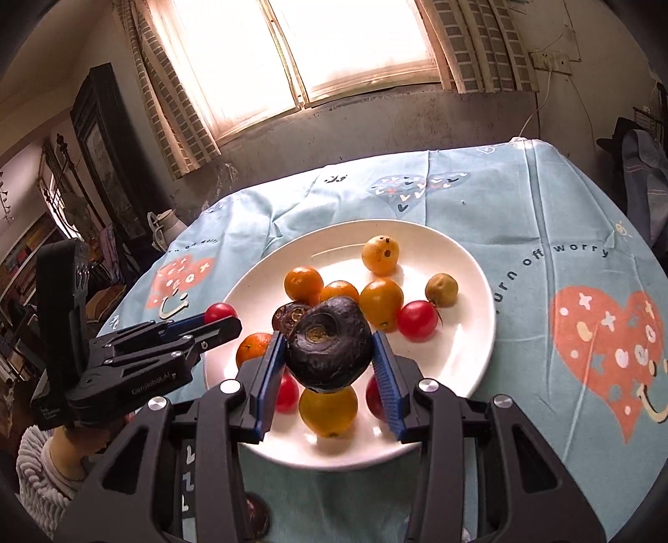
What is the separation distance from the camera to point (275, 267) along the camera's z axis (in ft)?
0.973

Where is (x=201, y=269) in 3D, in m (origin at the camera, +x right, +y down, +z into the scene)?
(-0.215, -0.005, 0.387)

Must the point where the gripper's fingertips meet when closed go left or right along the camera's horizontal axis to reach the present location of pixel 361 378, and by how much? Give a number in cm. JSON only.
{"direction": "right", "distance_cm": 2.2}

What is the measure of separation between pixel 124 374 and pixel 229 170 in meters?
1.179

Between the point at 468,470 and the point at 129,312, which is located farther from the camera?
the point at 129,312

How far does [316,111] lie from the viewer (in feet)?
2.877

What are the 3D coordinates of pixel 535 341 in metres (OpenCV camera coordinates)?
(0.152, 0.051, 0.141)

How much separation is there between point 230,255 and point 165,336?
22.5 centimetres

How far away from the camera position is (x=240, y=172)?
1120mm

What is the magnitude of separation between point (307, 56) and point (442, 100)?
1.756 feet

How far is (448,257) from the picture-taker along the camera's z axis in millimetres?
218

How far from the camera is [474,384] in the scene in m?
0.122

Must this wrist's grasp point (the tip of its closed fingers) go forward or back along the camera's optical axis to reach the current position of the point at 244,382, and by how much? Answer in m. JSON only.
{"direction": "back", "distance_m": 0.047}

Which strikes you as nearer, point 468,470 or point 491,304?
point 468,470

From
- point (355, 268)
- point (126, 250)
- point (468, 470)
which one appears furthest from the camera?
point (126, 250)

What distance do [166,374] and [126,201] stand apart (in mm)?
1705

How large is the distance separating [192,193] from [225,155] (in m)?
0.358

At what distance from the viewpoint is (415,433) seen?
61mm

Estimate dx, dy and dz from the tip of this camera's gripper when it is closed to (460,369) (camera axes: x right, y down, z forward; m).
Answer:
(0.085, 0.028, 0.016)

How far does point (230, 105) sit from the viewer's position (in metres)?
0.981

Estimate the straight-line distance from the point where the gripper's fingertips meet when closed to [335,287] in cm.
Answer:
9.1

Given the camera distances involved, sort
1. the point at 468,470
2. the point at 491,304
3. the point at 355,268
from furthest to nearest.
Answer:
the point at 355,268 → the point at 491,304 → the point at 468,470

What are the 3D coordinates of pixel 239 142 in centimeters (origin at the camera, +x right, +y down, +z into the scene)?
(-43.1, -61.1, 103.8)

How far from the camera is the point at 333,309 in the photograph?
4.96 inches

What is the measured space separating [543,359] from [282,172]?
1.164m

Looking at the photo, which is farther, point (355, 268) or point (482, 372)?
point (355, 268)

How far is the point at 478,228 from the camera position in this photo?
245 mm
